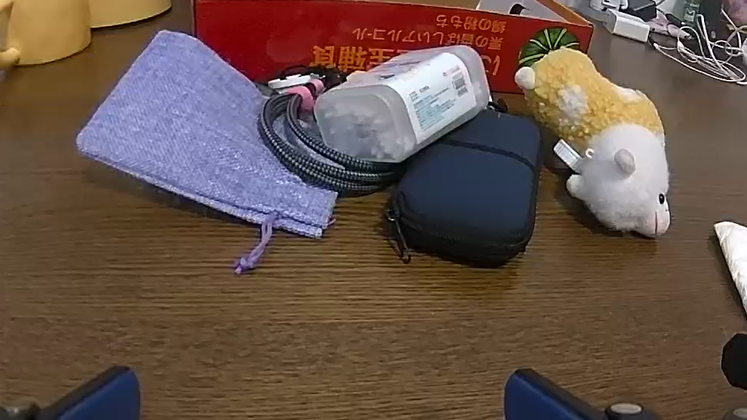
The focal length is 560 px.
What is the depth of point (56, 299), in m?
0.23
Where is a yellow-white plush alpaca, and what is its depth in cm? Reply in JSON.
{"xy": [602, 134], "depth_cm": 30.2}
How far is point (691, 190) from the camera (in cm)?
35.0
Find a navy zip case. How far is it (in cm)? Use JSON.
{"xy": [474, 187], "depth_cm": 27.3}
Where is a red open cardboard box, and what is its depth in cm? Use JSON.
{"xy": [399, 36], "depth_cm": 40.4}
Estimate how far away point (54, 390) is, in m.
0.20
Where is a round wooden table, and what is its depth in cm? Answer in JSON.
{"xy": [22, 300], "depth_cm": 22.9}
